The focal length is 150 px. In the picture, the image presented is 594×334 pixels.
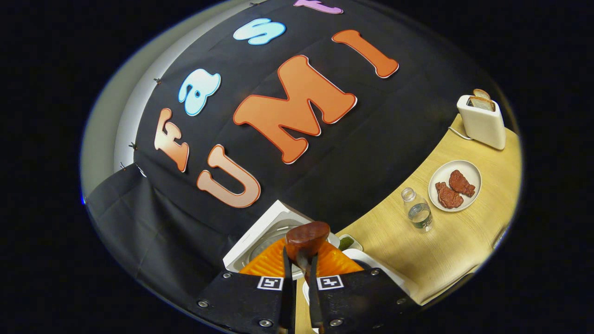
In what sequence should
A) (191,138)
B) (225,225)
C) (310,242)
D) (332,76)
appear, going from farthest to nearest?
(225,225) > (191,138) > (332,76) > (310,242)

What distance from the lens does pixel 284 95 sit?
0.437 m

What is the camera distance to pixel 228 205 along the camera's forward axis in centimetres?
68.7

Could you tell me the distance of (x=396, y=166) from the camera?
1.745 ft

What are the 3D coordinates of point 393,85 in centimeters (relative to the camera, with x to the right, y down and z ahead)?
(37.1, -37.4, 38.9)

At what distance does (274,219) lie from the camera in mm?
226

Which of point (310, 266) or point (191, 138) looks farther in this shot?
point (191, 138)

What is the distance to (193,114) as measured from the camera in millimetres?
467

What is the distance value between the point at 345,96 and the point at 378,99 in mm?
134

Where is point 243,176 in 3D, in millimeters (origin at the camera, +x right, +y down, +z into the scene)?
(-221, 29, 571)

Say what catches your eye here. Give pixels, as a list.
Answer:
- lid (263, 246)
- white toaster (482, 123)
- clear bottle (420, 211)
- white plate (473, 174)

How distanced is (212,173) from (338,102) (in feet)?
1.976

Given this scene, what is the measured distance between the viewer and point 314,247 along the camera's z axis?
0.294 feet

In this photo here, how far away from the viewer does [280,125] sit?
1.578 ft

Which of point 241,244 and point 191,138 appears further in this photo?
point 191,138

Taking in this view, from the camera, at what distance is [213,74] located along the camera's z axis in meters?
0.399

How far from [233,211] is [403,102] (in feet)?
3.224

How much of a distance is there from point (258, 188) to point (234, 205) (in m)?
0.191
